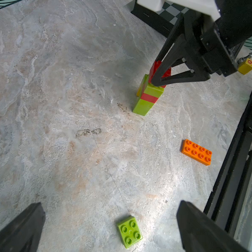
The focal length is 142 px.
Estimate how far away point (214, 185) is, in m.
0.305
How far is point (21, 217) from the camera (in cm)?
7.8
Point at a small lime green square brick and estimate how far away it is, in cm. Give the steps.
Position in the image: (130, 231)
Opposite edges: (120, 235), (139, 228)
Size in the image = √((139 − 120)² + (235 − 228)²) = 20 px
Real size ≈ 3.4 cm
Distance = focal length × real size ÷ size in the image = 142 × 3.4 ÷ 20 = 24.1 cm
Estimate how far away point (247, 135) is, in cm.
36.3
